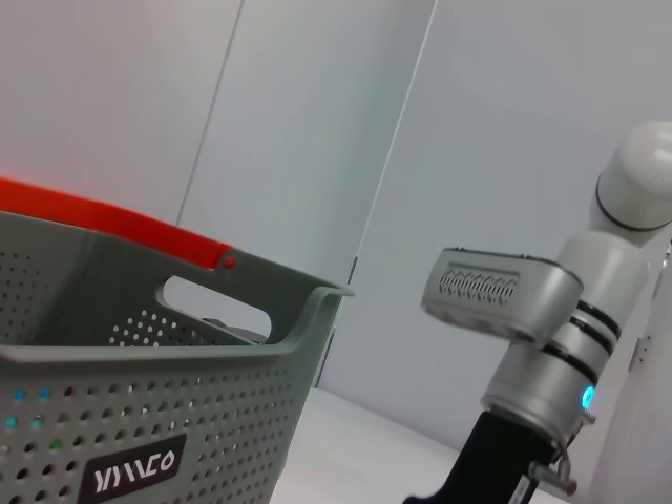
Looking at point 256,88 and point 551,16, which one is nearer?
point 256,88

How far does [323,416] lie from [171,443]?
56.1 cm

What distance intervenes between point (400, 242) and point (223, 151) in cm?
36.4

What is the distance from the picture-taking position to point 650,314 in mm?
811

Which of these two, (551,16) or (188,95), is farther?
(551,16)

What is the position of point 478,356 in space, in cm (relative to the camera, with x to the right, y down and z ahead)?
(20.6, 13.9, 89.0)

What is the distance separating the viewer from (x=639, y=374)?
807 mm

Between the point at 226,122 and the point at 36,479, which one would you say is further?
the point at 226,122

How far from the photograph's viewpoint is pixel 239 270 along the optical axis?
49.5 cm

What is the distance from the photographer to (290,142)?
77.5 cm

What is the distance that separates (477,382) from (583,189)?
29.7 centimetres

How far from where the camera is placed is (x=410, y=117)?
0.97 m

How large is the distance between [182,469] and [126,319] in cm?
24.2

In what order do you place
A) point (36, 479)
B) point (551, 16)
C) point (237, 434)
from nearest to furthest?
1. point (36, 479)
2. point (237, 434)
3. point (551, 16)

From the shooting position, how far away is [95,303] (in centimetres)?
53.1

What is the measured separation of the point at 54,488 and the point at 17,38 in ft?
1.13

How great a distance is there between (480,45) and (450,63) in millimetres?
47

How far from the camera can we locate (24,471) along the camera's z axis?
231 millimetres

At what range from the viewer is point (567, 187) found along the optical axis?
0.86 meters

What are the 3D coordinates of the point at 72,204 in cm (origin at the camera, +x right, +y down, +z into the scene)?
(-20.3, -4.1, 51.1)

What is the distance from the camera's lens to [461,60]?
37.05 inches

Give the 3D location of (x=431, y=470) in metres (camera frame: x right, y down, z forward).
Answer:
(0.119, 0.252, 0.753)

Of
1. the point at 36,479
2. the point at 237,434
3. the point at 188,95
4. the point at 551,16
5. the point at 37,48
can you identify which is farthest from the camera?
the point at 551,16
